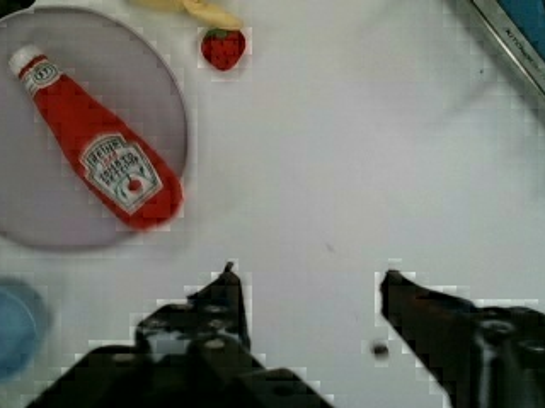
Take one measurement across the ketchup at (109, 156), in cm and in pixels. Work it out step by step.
Actual size ≈ 21.4 cm
Opposite edges: (12, 59), (170, 217)
Size in the image = √((170 − 12)² + (217 − 59)²) = 223 px
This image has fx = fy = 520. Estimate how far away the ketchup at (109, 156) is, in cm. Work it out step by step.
Distance from the camera = focal length × actual size / size in the image = 520 × 21.4 / 223 = 49.9 cm
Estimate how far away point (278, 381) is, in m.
0.087
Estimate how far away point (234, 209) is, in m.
0.535
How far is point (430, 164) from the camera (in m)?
0.543
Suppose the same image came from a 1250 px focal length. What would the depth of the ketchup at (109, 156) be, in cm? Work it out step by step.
Distance from the camera = focal length × actual size / size in the image = 1250 × 21.4 / 223 = 120.0 cm
